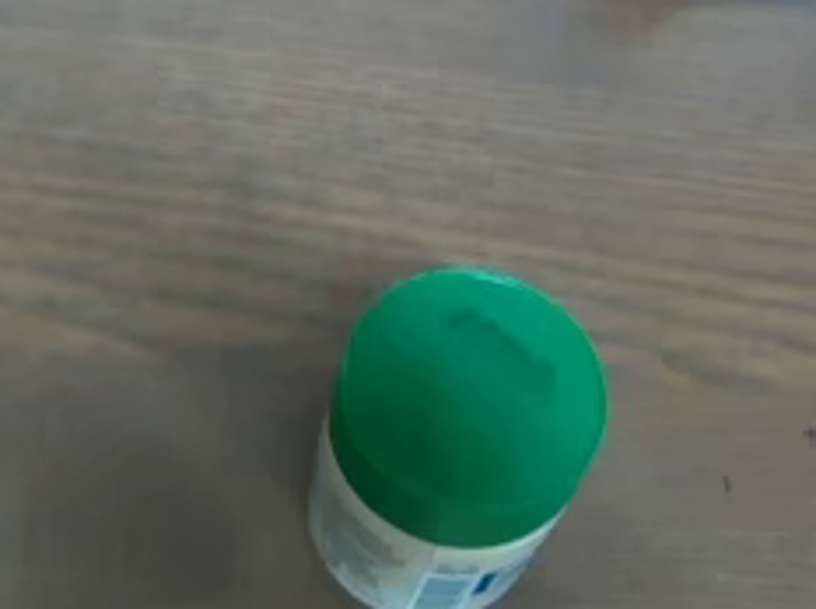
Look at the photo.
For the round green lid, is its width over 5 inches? no
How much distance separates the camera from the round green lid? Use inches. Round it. 11 inches
